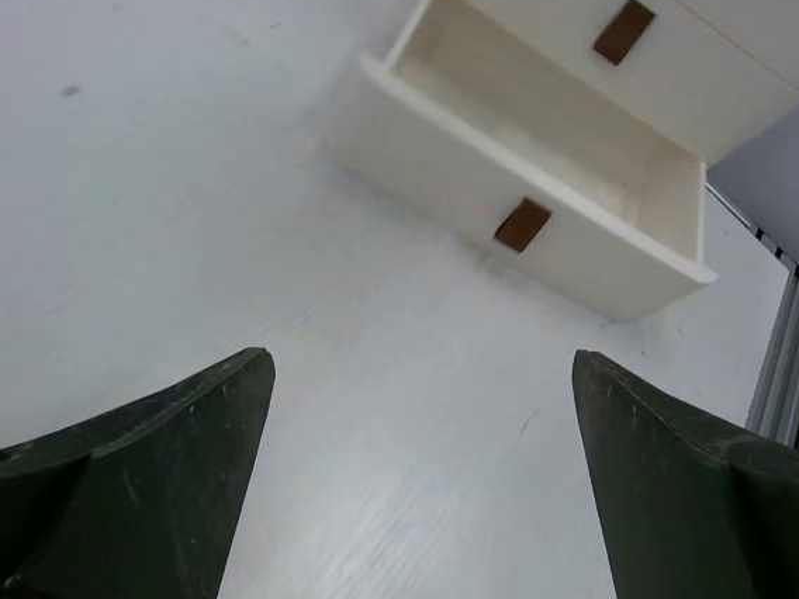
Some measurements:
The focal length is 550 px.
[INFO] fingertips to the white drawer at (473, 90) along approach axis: 33.0 centimetres
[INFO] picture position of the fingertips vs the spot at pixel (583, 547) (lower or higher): higher
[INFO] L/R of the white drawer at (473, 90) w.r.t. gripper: right
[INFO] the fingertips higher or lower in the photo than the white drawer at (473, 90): lower
